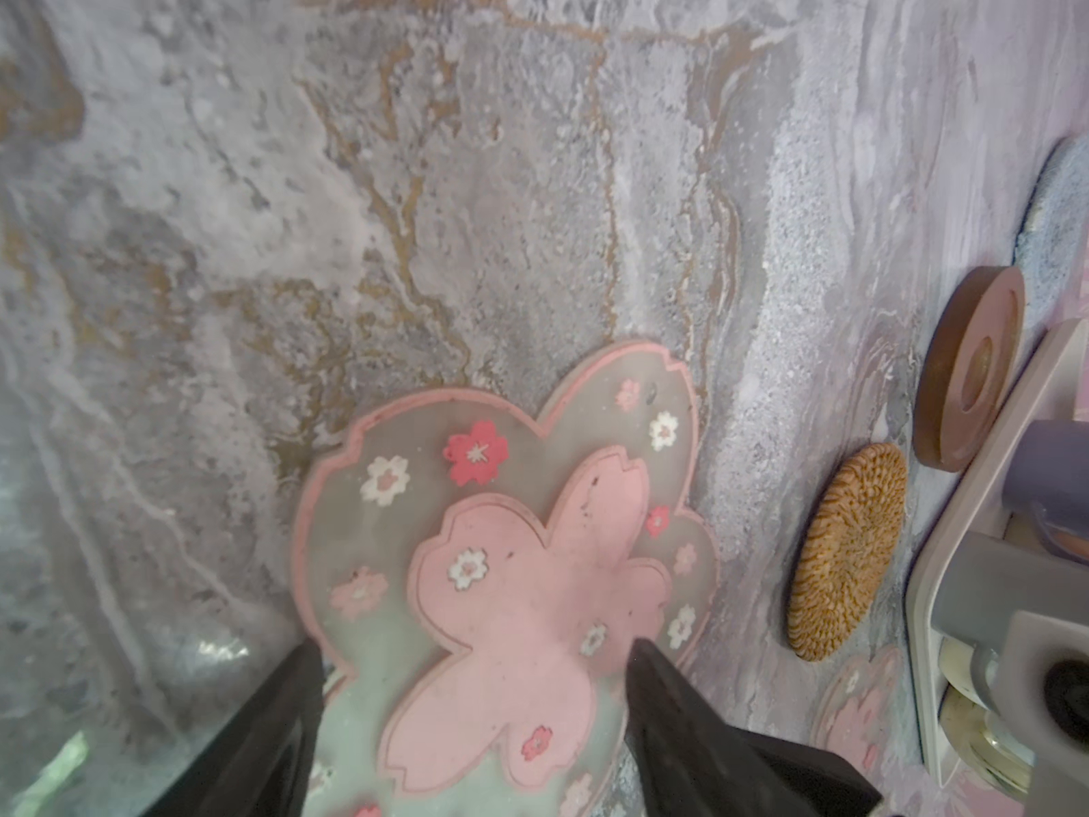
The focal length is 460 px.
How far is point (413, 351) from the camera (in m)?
0.094
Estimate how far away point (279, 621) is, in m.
0.091
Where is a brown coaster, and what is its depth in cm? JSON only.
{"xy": [856, 527], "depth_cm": 22.3}
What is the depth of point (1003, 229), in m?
0.258
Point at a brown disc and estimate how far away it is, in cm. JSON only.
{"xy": [974, 342], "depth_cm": 24.2}
